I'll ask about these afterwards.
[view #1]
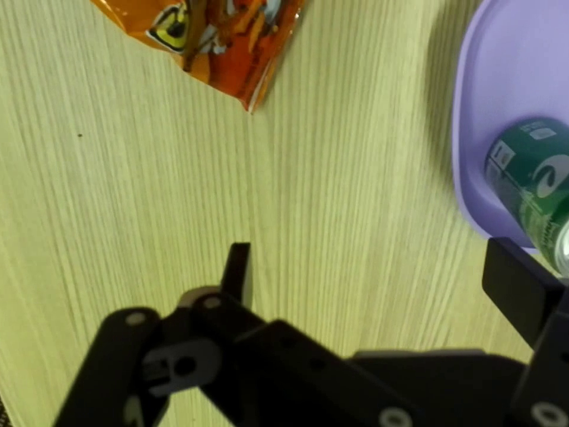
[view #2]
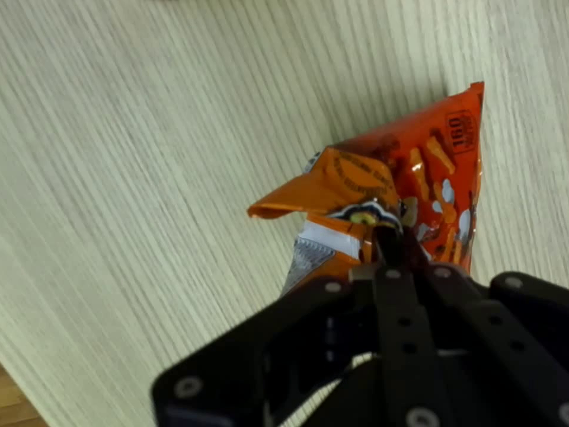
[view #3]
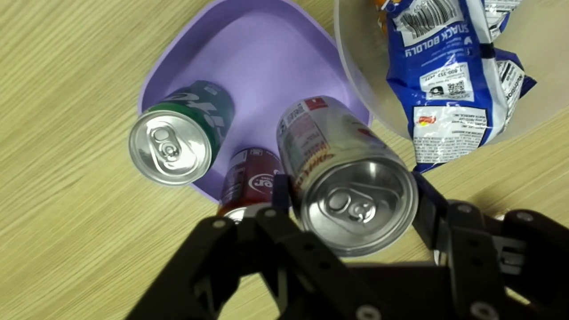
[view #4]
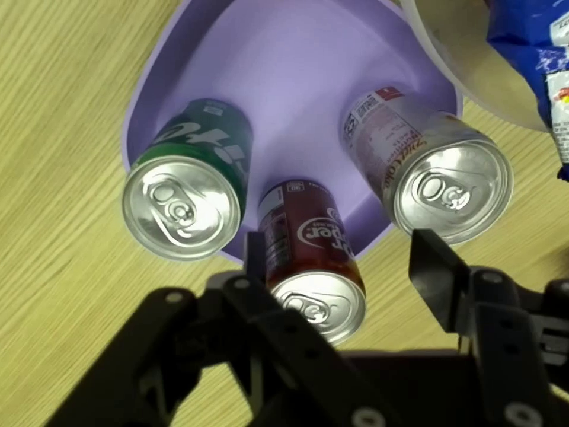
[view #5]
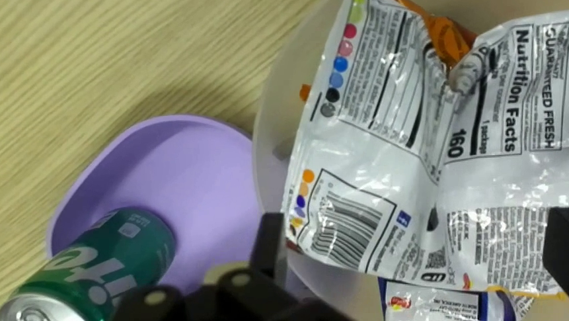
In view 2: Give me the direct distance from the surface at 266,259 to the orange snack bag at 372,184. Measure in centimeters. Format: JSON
{"estimate_cm": 10.9}

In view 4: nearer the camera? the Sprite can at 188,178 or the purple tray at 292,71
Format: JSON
{"estimate": "Sprite can"}

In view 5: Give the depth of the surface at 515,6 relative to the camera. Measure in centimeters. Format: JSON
{"estimate_cm": 25.7}

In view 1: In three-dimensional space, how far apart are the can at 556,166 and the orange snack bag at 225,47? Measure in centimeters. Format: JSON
{"estimate_cm": 17.6}

